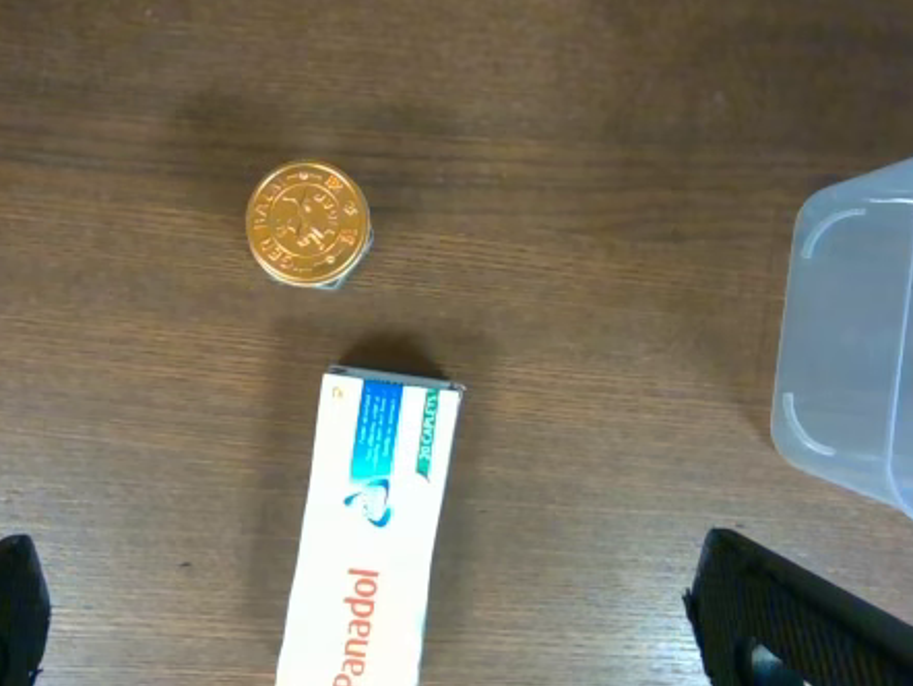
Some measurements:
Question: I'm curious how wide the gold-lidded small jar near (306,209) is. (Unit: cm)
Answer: 4.0 cm

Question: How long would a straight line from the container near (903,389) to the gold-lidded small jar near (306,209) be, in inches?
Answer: 7.6 in

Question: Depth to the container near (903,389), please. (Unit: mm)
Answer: 203 mm

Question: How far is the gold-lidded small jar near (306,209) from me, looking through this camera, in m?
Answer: 0.213 m

